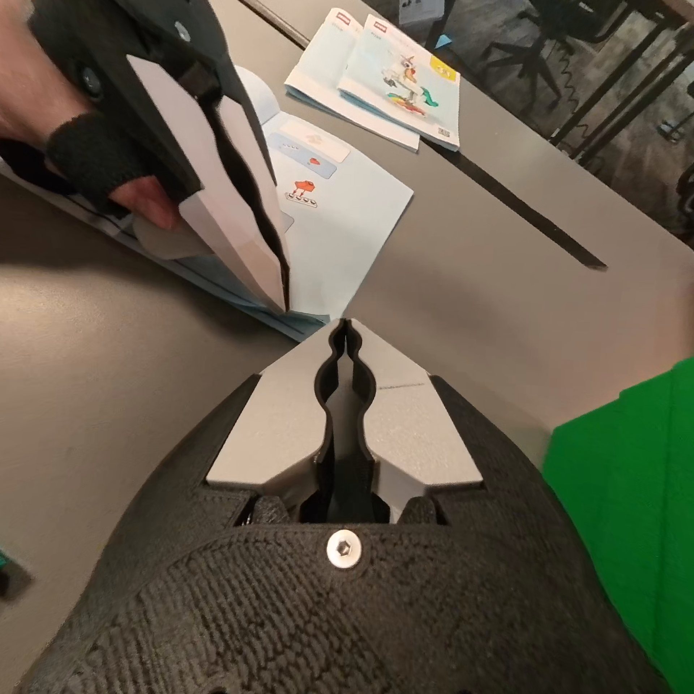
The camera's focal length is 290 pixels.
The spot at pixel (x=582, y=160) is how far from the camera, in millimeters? Its depth is about 1781 millimeters.
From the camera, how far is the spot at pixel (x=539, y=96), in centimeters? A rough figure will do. I'd estimate 219 centimeters.
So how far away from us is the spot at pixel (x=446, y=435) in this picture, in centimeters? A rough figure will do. Somewhere near 8 centimeters.
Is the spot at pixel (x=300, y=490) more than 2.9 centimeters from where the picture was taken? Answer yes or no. yes
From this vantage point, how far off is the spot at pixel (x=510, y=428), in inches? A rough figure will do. Approximately 7 inches.
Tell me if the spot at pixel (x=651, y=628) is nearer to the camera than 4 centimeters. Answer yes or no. no
